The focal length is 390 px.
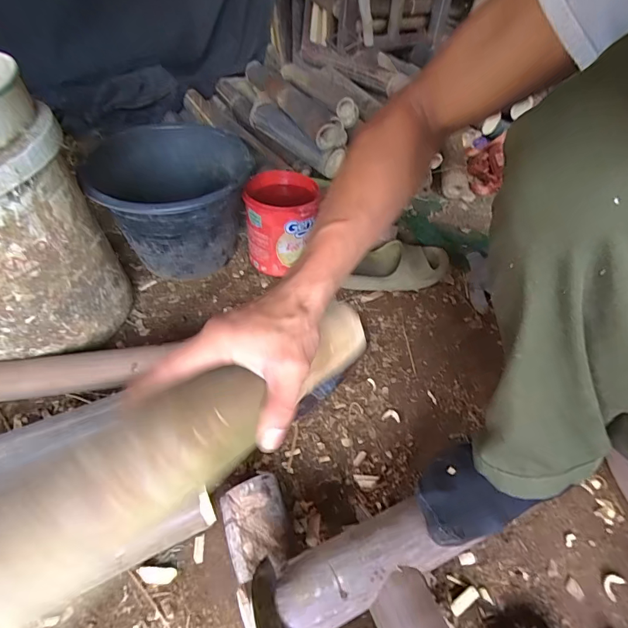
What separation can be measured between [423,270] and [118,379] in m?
0.577

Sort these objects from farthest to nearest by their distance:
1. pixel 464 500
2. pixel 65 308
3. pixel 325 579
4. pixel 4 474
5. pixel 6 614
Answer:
pixel 65 308
pixel 4 474
pixel 464 500
pixel 325 579
pixel 6 614

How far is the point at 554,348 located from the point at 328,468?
1.215 ft

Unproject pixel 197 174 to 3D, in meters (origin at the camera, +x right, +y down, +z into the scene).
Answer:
(-0.239, -0.287, 0.802)

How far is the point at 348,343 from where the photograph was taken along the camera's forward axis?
37.7 centimetres

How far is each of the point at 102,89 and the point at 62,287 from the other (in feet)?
2.813

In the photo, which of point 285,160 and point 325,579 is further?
point 285,160

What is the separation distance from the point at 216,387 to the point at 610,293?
237 millimetres

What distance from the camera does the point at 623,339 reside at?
8.96 inches

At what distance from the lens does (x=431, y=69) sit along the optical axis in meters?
0.336

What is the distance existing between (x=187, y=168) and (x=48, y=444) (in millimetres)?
556

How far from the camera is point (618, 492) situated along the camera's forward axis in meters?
0.525

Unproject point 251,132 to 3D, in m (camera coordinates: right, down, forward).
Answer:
(-0.160, -0.468, 1.001)

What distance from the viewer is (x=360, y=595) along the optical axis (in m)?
0.361

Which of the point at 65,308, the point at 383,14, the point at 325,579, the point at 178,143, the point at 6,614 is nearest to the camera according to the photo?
the point at 6,614

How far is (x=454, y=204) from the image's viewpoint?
3.277ft

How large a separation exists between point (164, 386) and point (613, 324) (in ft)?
0.908

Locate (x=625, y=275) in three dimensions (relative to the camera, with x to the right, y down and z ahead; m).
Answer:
(0.154, -0.019, 0.191)

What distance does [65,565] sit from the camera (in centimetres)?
17.5

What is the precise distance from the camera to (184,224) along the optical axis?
0.635 metres

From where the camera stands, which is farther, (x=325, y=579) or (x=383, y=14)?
(x=383, y=14)

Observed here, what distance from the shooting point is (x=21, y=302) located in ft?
1.684
